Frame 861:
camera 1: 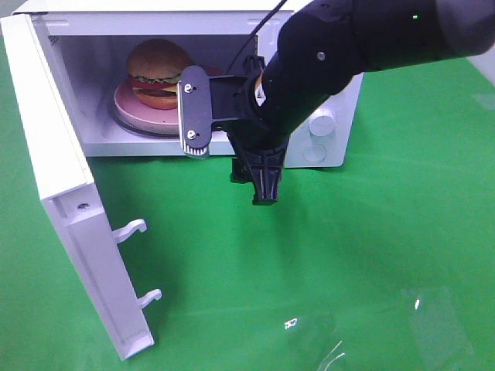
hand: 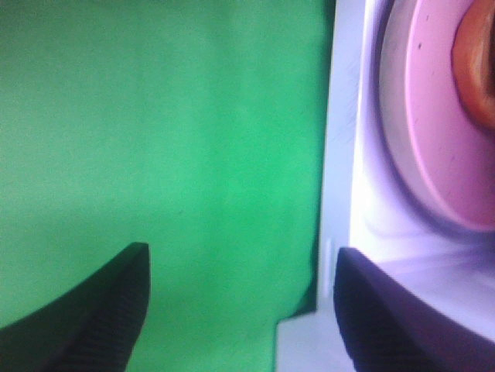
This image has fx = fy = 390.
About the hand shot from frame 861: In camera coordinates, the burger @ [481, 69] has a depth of 25.8 cm.
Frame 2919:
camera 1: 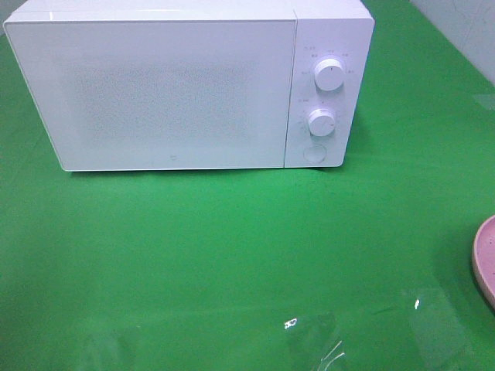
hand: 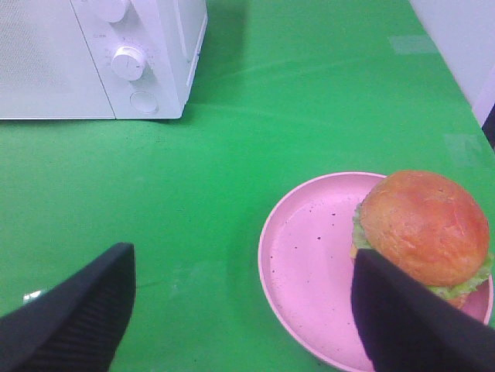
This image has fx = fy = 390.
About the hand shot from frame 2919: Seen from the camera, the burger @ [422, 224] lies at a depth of 31.0 cm.
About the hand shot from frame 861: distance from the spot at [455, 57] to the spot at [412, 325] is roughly 24.8 cm
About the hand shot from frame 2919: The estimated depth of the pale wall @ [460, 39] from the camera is 56.7 cm.
